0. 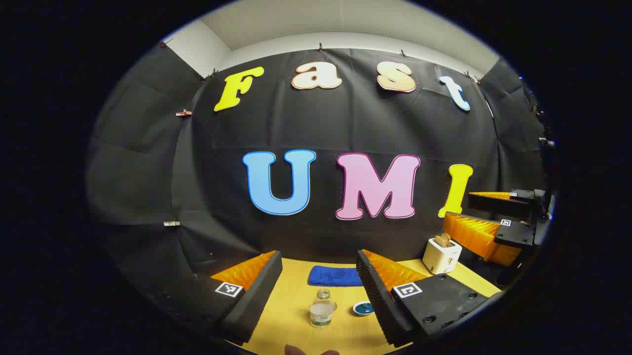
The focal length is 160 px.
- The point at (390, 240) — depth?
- 62.3 cm
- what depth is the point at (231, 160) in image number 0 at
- 67.0 cm
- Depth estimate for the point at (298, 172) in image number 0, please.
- 62.4 cm
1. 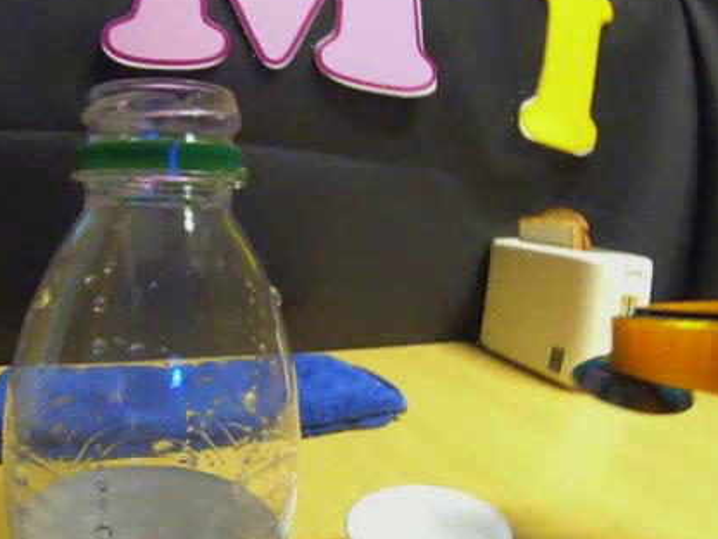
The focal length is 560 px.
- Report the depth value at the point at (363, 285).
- 62.1 cm
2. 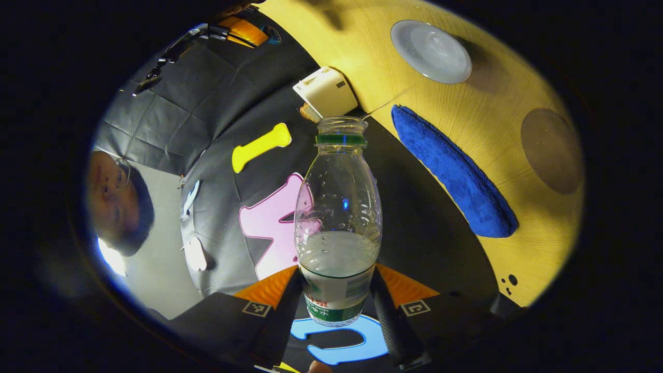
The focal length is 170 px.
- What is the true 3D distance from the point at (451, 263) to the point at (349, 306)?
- 33.5 cm
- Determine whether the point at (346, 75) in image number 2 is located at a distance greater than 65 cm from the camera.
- no
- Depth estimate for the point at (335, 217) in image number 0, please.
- 63.6 cm
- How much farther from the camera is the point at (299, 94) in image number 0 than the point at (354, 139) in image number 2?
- 52.1 cm
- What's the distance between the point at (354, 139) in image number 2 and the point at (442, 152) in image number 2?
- 28.6 cm
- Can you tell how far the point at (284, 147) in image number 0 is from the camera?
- 62.6 cm
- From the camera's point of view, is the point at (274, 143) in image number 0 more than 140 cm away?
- no
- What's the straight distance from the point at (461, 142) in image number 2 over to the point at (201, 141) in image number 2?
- 124.1 cm
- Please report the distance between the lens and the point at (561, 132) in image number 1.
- 71.9 cm
